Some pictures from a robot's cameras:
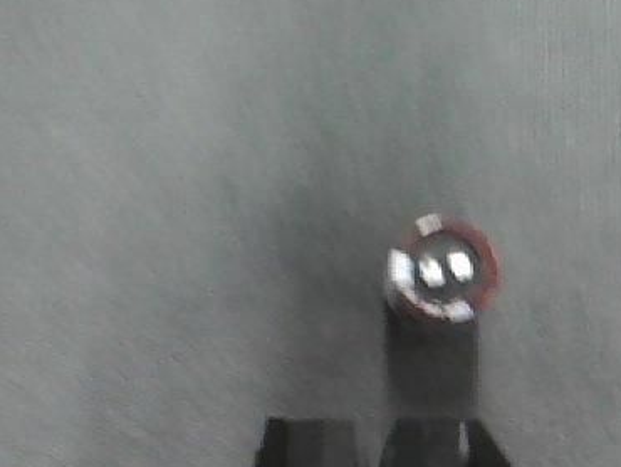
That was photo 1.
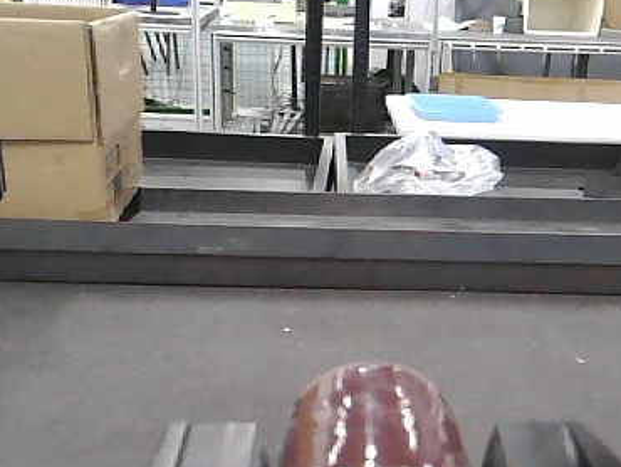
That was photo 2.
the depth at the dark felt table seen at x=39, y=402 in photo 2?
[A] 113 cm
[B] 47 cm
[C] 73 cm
[C]
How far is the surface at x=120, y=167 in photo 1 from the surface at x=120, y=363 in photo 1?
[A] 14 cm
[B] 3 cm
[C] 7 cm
[C]
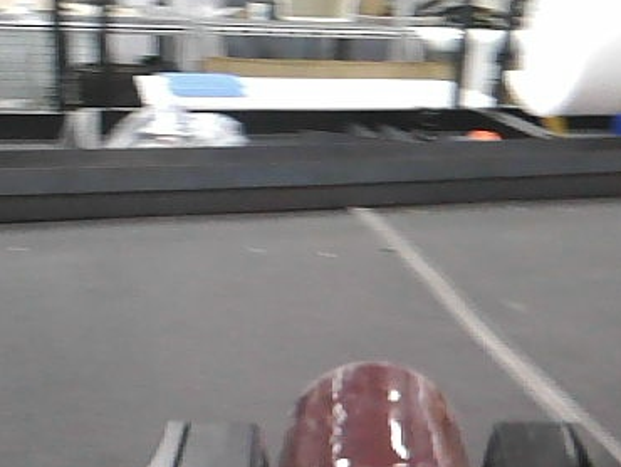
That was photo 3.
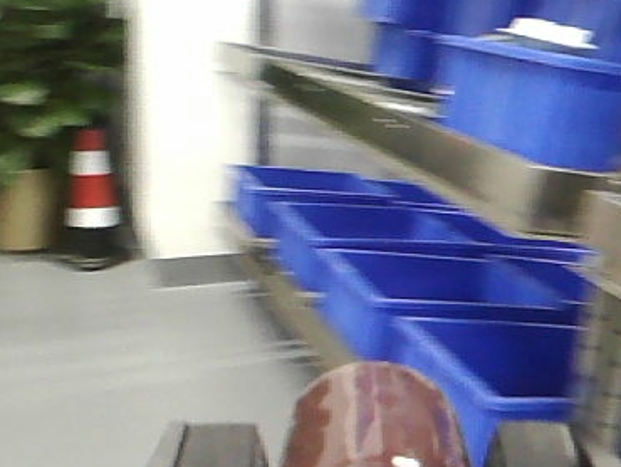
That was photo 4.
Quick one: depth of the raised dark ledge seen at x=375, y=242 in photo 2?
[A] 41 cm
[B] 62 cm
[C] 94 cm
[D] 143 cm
[C]
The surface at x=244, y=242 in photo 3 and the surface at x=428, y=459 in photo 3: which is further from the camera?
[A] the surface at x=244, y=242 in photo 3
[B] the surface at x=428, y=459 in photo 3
[A]
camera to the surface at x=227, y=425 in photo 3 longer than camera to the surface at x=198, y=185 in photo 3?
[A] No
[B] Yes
[A]
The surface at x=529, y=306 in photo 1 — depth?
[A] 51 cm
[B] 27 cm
[B]
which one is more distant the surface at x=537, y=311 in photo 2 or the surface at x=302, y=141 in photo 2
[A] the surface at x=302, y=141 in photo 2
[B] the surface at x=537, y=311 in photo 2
[A]
